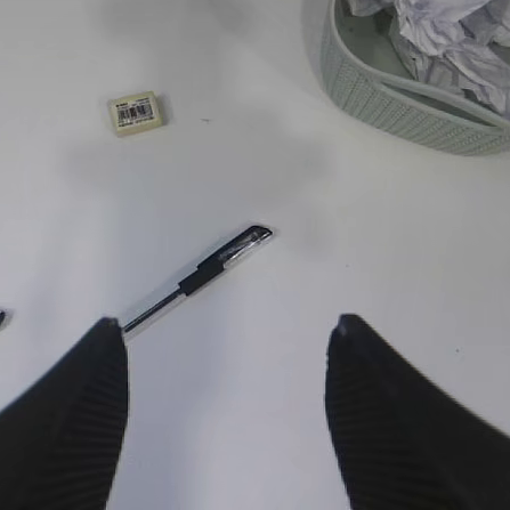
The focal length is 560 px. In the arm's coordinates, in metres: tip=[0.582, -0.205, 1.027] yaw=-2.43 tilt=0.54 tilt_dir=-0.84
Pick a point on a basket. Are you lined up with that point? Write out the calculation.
Basket: at (367, 81)
Where the gripper would land: (221, 297)
Offset right in the image ≈ 0.079 m
Offset up in the image ≈ 0.116 m
Image right, in the arm's axes = (cos(yaw), sin(yaw)) = (cos(-2.43), sin(-2.43)) = (-0.757, -0.653)
Image up, in the arm's axes = (-sin(yaw), cos(yaw)) = (0.653, -0.757)
Move = offset right × image right + offset up × image up = 0.079 × (-0.757, -0.653) + 0.116 × (0.653, -0.757) = (0.016, -0.139) m
New position = tip + move = (0.582, -0.205) + (0.016, -0.139) = (0.598, -0.344) m
Length of the move = √(0.016² + (-0.139)²) = 0.140 m
Lined up (within 0.02 m)? 0.140 ≥ 0.02, so no
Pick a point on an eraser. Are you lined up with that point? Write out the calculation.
Eraser: at (134, 113)
Where the gripper would land: (221, 297)
Offset right in the image ≈ -0.058 m
Offset up in the image ≈ 0.121 m
Image right, in the arm's axes = (cos(yaw), sin(yaw)) = (cos(-2.43), sin(-2.43)) = (-0.757, -0.653)
Image up, in the arm's axes = (-sin(yaw), cos(yaw)) = (0.653, -0.757)
Move = offset right × image right + offset up × image up = -0.058 × (-0.757, -0.653) + 0.121 × (0.653, -0.757) = (0.123, -0.054) m
New position = tip + move = (0.582, -0.205) + (0.123, -0.054) = (0.705, -0.259) m
Length of the move = √(0.123² + (-0.054)²) = 0.134 m
Lined up (within 0.02 m)? 0.134 ≥ 0.02, so no
